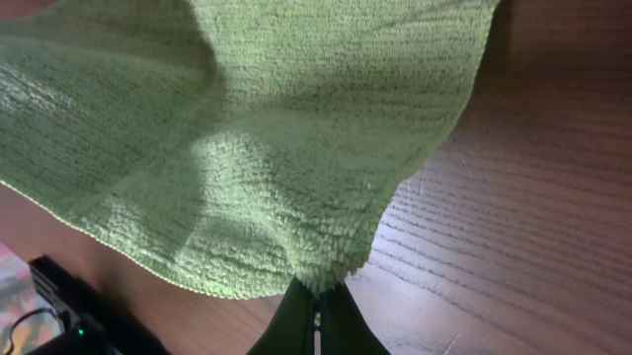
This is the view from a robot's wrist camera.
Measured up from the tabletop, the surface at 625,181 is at 0 inches.
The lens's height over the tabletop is 6 inches.
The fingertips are 3 inches off the tabletop.
